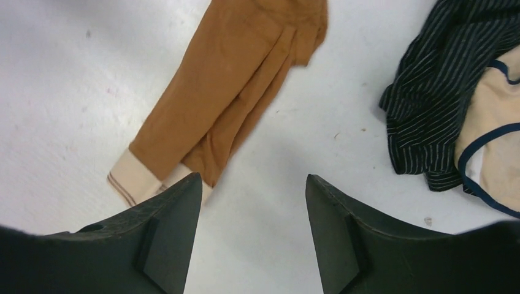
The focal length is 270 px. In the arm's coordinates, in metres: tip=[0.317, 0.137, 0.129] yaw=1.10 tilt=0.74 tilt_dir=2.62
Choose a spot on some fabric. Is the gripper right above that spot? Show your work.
Fabric: at (259, 37)
Where the gripper would land: (249, 148)
Error right in the image ~ 0.010 m
Error up in the image ~ 0.105 m
Image right, in the arm's axes = (cos(yaw), sin(yaw)) = (cos(1.10), sin(1.10)) = (0.454, 0.891)
Image up, in the arm's axes = (-sin(yaw), cos(yaw)) = (-0.891, 0.454)
Move = error right * image right + error up * image up = 0.010 * (0.454, 0.891) + 0.105 * (-0.891, 0.454) = (-0.089, 0.057) m
Goal = tip + move = (0.317, 0.137) + (-0.089, 0.057) = (0.228, 0.194) m
Length of the move = sqrt((-0.089)**2 + 0.057**2) = 0.106 m
Lined up (within 0.02 m)? 0.106 >= 0.02, so no
